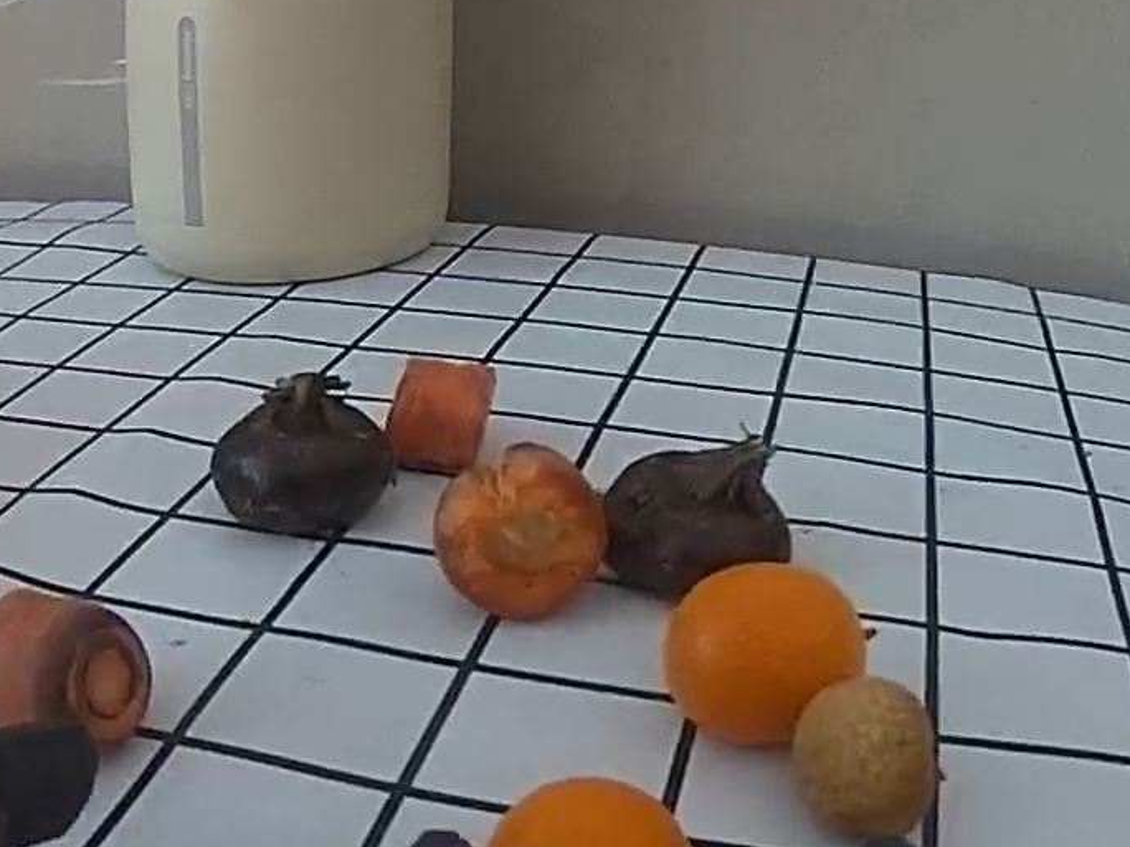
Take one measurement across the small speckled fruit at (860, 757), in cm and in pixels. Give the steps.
True span: about 2.4 cm
Edges: (792, 766), (935, 748)
Span in pixels = sqrt((935 - 792)^2 + (766 - 748)^2) = 144 px
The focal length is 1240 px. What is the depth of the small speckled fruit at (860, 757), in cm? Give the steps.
Depth = focal length * true span / span in pixels = 1240 * 2.4 / 144 = 20.7 cm
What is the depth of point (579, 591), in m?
0.265
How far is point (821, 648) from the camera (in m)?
0.222
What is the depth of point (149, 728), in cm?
22.6
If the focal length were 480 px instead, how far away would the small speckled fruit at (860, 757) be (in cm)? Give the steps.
Depth = focal length * true span / span in pixels = 480 * 2.4 / 144 = 8.0 cm
